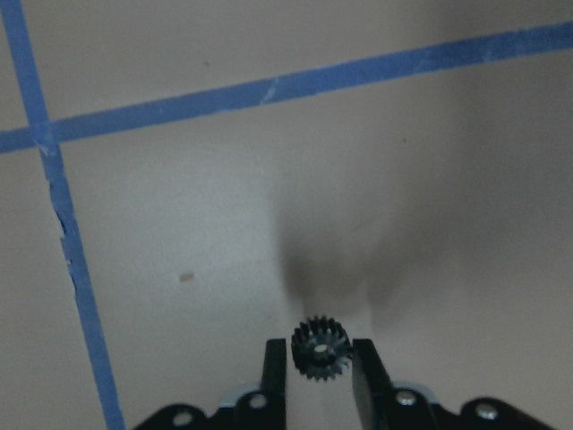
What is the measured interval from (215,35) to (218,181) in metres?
0.06

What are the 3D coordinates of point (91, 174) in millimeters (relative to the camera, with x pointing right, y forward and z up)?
(-88, 186, 18)

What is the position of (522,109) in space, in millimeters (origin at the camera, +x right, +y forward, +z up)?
(93, 165, 42)

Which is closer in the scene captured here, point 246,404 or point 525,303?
point 246,404

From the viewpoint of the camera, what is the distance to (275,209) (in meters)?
0.18

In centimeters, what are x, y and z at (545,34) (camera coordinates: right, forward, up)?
(10.0, 16.0, 7.0)

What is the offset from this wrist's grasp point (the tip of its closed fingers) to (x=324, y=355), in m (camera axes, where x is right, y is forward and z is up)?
(0.001, -0.012, 0.008)

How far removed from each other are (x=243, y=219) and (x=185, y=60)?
0.233 feet

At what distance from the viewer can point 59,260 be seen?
0.19m

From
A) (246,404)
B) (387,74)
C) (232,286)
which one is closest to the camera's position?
(246,404)

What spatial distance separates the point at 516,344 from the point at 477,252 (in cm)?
4.5

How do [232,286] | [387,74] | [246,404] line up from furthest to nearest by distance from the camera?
[232,286] → [387,74] → [246,404]

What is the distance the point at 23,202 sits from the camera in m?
0.19

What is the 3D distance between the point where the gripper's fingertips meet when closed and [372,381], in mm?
38

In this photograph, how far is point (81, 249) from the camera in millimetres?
192

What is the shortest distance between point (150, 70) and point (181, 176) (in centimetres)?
4.6

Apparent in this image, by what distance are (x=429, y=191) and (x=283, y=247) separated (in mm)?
66

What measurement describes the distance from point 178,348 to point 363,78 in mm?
146

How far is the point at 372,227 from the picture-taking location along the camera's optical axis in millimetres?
178

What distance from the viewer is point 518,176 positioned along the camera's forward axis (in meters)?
0.17

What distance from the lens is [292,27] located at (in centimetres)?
16.8

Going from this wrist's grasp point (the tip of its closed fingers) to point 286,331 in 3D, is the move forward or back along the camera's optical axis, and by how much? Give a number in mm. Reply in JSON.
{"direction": "forward", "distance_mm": 29}

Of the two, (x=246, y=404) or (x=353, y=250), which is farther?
(x=353, y=250)

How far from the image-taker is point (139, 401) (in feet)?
0.66

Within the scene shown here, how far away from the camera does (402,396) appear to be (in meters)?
0.11

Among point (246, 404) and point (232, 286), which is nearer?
point (246, 404)

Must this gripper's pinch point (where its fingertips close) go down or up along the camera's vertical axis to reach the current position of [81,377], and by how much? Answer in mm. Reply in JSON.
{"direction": "down", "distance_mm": 22}
